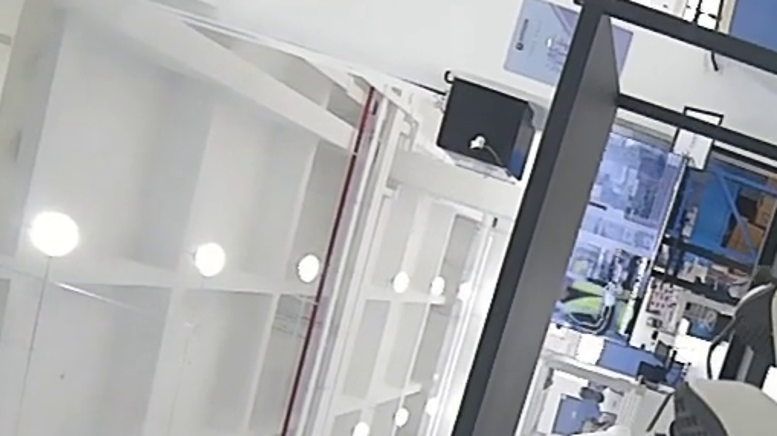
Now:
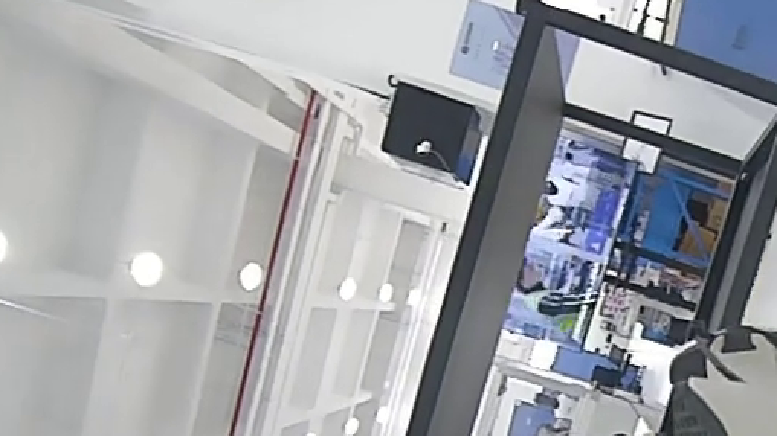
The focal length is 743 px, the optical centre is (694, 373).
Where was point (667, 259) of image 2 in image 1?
[715, 255]
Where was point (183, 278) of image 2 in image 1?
[245, 269]
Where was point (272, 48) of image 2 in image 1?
[333, 44]
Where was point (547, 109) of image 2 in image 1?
[601, 99]
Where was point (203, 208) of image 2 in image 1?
[265, 199]
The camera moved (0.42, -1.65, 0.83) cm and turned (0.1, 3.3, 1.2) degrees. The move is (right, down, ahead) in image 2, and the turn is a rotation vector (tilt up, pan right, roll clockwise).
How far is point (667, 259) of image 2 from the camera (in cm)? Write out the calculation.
Match in image 1: (715, 255)
Lens distortion: small
Without the rotation = (715, 255) rotated by (-0.1, -3.3, -1.2) degrees = (670, 256)
Shift in x = 670 - 667 = 3 px, too small to triangulate
Estimated depth ≈ 393.8 cm
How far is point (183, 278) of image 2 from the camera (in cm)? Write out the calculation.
Match in image 1: (245, 269)
Lens distortion: small
Without the rotation = (245, 269) rotated by (-0.1, -3.3, -1.2) degrees = (182, 277)
Shift in x = 182 - 183 = -1 px, too small to triangulate
Estimated depth ≈ 361.7 cm
